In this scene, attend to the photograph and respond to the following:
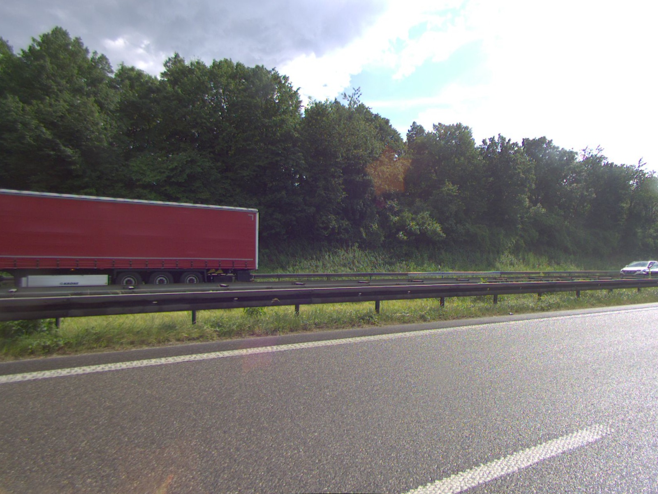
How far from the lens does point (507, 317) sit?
8.87 metres

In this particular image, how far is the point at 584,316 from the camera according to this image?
30.2ft

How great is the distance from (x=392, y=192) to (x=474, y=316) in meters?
39.3

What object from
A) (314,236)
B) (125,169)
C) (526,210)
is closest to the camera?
(125,169)

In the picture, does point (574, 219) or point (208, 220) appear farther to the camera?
point (574, 219)

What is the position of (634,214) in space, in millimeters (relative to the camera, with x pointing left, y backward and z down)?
(-50607, -65515, -5196)

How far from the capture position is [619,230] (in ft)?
206

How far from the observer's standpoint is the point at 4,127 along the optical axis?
91.6 feet

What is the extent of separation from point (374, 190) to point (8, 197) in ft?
118

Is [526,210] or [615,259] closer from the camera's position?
[526,210]

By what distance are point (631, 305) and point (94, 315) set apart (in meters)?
13.3

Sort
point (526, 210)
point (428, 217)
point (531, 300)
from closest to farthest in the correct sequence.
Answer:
point (531, 300), point (428, 217), point (526, 210)

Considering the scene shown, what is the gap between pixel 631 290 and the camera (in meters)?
13.6

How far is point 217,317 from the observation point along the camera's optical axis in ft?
24.3

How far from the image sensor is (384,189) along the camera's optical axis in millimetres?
44586

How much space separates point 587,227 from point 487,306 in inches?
2486

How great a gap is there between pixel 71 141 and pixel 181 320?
29.0 metres

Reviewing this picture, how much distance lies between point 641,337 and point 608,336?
72 centimetres

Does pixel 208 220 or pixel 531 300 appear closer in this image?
pixel 531 300

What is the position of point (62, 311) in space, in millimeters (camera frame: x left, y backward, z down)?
(3897, -6040, 900)

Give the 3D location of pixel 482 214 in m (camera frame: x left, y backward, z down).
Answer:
(-20.59, -53.65, -4.15)

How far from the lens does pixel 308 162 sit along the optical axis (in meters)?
37.4

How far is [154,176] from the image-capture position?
103 feet
